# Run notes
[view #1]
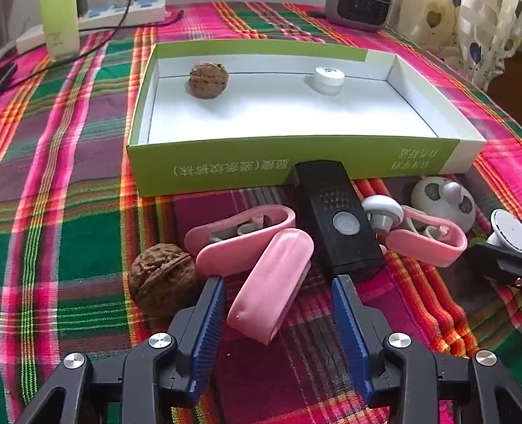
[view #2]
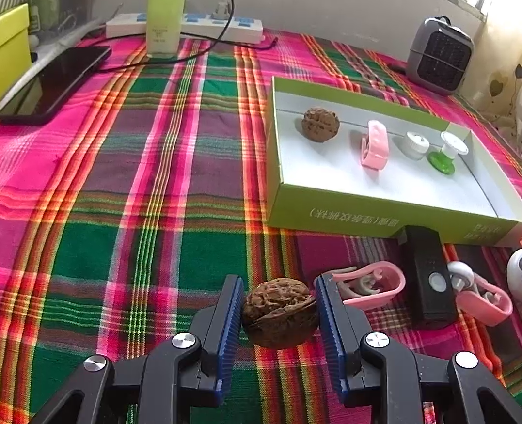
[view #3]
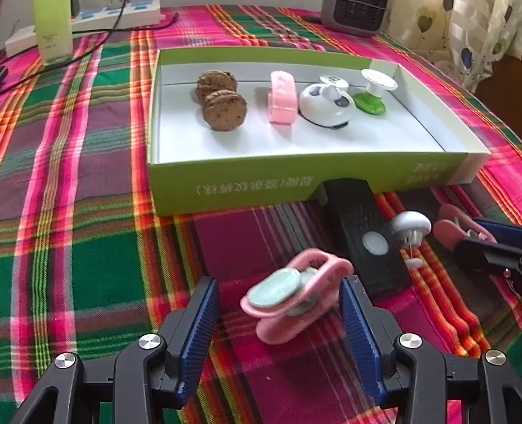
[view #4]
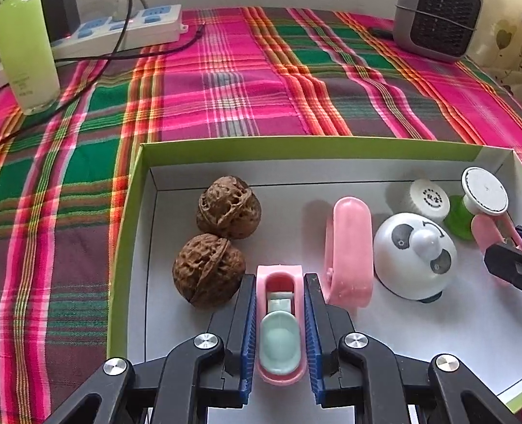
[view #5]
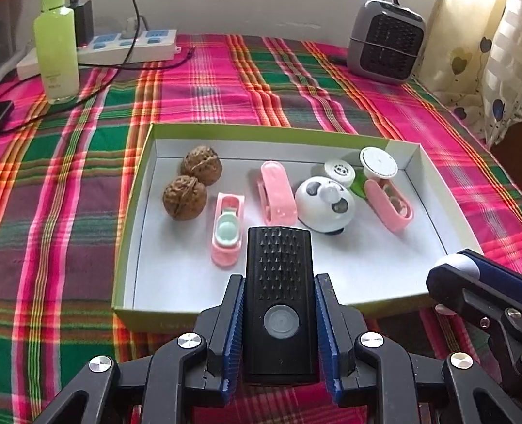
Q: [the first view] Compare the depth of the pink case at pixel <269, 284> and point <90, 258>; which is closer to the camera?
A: pink case at pixel <269, 284>
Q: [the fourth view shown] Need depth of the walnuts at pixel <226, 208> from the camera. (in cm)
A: 12.5
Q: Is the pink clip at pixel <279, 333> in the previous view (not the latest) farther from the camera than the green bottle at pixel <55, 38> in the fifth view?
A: No.
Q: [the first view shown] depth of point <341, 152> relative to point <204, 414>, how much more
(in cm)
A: 6.2
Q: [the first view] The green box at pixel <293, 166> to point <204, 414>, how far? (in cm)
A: 12.7
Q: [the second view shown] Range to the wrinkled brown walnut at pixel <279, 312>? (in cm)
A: 10.5
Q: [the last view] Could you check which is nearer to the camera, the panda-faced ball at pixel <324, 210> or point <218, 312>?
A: point <218, 312>
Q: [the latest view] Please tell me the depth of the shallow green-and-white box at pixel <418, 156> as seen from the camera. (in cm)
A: 25.1
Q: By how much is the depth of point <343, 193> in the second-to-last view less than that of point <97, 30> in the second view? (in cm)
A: 22.5
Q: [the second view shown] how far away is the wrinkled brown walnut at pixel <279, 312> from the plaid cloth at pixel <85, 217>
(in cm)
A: 13.1
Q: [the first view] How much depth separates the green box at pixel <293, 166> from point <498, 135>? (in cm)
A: 10.3
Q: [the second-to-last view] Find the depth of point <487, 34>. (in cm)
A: 41.9
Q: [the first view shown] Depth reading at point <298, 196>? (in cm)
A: 15.0
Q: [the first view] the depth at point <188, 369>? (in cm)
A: 7.1
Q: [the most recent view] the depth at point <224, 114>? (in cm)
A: 29.1
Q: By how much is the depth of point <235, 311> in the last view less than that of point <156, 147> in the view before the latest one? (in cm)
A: 3.8
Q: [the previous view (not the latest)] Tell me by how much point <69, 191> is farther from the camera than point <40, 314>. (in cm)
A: 4.2
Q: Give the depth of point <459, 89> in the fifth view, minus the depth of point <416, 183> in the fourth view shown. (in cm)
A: 45.3
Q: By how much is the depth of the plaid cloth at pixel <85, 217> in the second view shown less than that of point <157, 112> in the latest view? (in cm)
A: 11.7
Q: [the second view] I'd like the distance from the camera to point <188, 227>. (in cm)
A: 17.0
